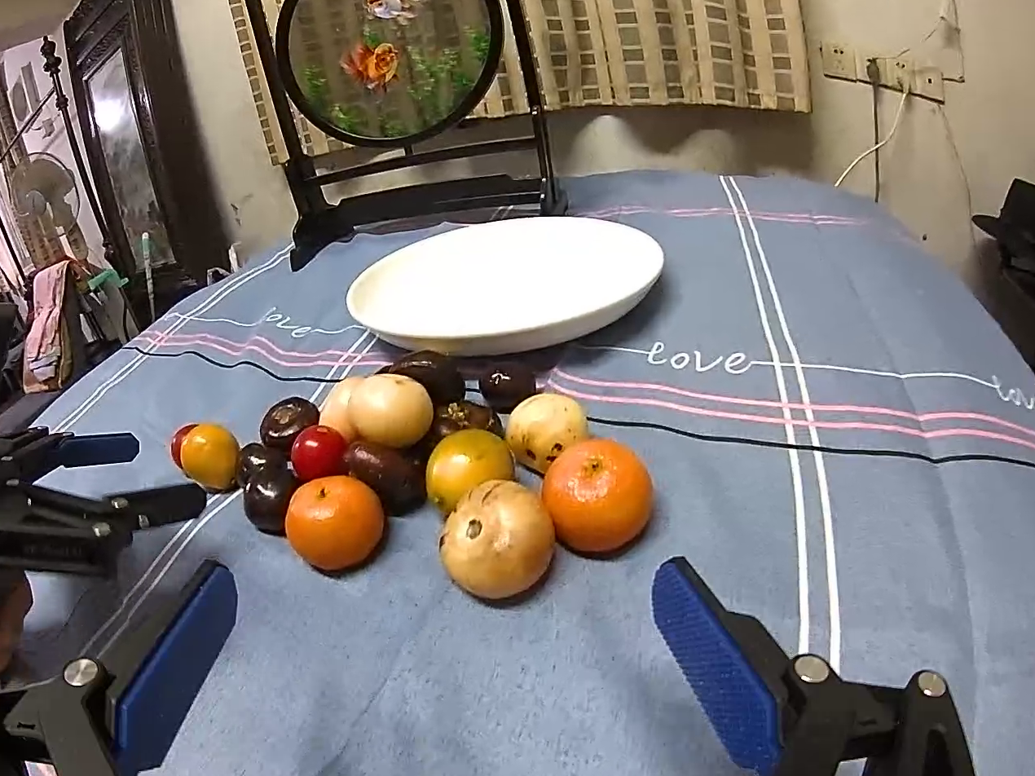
which is deeper the brownish speckled fruit or the white oval plate
the white oval plate
Measure the blue tablecloth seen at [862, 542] to the white oval plate seen at [504, 289], straight line. Round it.
approximately 33 cm
Tell me the width of the brownish speckled fruit in the real world. Round it.
approximately 4 cm
How far does the blue tablecloth lie from the point of view of this shot? Round it.
approximately 15 cm
